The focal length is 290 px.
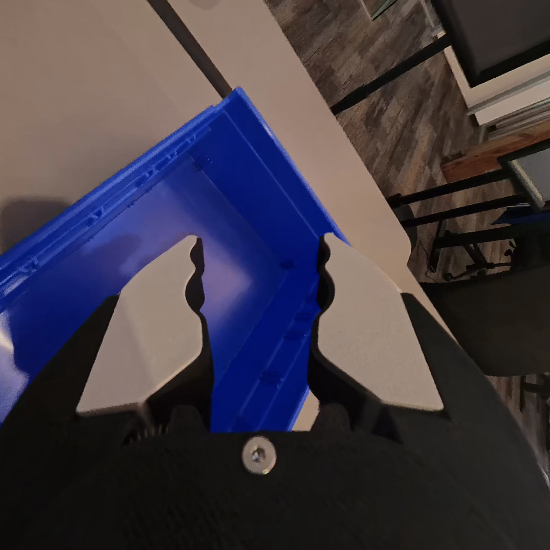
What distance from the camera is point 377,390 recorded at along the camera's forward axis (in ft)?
0.22

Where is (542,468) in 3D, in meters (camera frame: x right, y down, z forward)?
(3.061, 2.178, 3.650)

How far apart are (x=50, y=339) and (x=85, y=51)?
25.0cm

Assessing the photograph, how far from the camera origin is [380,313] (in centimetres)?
8.7

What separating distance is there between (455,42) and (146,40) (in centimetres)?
65.1

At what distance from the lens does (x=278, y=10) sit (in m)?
1.42

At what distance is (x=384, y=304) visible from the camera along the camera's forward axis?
0.09 m

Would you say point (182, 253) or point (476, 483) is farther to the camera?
point (182, 253)

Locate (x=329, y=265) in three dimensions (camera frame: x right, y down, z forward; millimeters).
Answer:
(20, -4, 106)

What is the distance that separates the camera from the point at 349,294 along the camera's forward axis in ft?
0.31

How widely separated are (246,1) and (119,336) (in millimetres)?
478

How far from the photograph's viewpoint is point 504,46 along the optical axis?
0.57 m

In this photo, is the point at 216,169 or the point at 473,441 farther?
the point at 216,169

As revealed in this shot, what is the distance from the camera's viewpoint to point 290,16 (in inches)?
58.39

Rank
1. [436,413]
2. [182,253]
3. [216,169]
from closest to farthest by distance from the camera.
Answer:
[436,413] → [182,253] → [216,169]

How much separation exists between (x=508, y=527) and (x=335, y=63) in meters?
2.18

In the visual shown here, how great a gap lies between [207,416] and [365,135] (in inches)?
79.30

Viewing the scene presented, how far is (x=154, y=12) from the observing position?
278 mm

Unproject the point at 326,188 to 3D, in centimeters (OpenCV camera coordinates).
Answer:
(8.0, -13.7, 44.3)

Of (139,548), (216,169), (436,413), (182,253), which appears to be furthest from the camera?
(216,169)

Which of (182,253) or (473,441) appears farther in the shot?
(182,253)

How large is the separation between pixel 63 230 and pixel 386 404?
0.17m

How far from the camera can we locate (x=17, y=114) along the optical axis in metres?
0.21
